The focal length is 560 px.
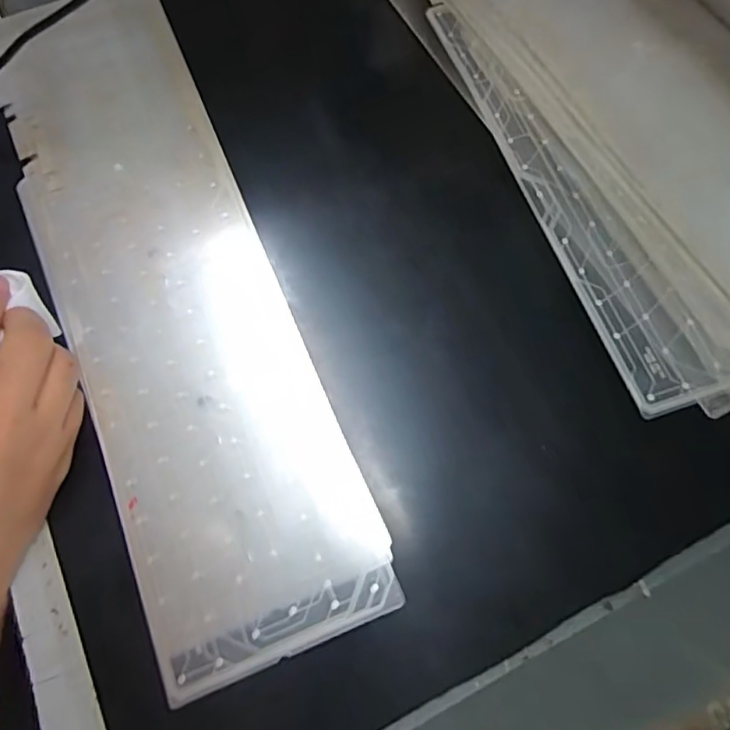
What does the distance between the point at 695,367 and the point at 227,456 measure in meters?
0.233

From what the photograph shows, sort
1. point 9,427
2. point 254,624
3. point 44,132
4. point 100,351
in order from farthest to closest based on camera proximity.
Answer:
point 44,132 > point 100,351 > point 254,624 > point 9,427

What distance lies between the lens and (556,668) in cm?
27.6

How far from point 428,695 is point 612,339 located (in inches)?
7.40

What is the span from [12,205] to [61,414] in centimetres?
15.8

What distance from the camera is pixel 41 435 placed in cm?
24.2

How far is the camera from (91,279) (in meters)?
0.301

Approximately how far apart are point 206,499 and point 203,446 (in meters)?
0.025

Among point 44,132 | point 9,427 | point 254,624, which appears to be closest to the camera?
point 9,427

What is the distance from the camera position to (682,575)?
0.291 meters

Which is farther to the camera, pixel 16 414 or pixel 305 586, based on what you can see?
pixel 305 586

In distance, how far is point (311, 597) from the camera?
0.268 m

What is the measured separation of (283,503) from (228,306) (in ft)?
0.354

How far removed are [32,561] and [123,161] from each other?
0.753 ft

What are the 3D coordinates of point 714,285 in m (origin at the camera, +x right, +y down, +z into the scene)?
(0.173, -0.042, 0.304)

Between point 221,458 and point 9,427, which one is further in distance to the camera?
point 221,458

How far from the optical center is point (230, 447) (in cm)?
28.3

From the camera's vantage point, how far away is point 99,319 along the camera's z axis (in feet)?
0.969

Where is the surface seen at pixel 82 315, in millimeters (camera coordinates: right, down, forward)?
(-157, -27, 294)

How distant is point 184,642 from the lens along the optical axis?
25.9cm

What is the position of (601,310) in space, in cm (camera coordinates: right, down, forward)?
(11.9, -2.9, 30.4)

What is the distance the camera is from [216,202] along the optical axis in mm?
321
